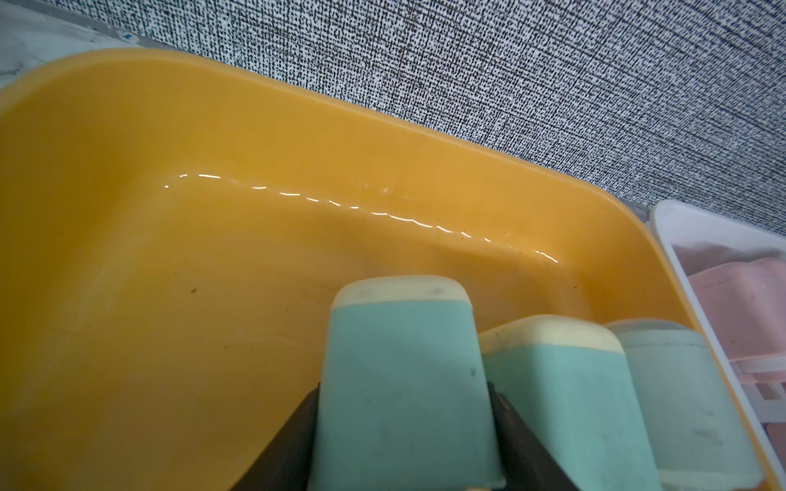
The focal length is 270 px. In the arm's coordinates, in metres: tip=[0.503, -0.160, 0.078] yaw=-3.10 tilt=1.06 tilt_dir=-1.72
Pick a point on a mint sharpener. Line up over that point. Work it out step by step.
Mint sharpener: pixel (400, 341)
Spot straight below the gripper: (402, 405)
Offset right in the image ≈ -0.009 m
Offset up in the image ≈ 0.014 m
Image right, in the arm's axes = (cos(yaw), sin(yaw)) = (cos(-3.10), sin(-3.10)) = (-0.999, -0.042)
Image up, in the arm's axes = (-sin(yaw), cos(yaw)) = (0.042, -0.999)
Move = offset right · image right + offset up · image up = -0.009 · (-0.999, -0.042) + 0.014 · (0.042, -0.999) = (0.010, -0.014) m
Target = tip + move = (0.503, -0.160) + (0.010, -0.014) = (0.513, -0.174) m
Distance to move = √(0.010² + (-0.014)²) = 0.017 m
Lined up before moving (within 0.02 m)? 0.017 < 0.02, so yes
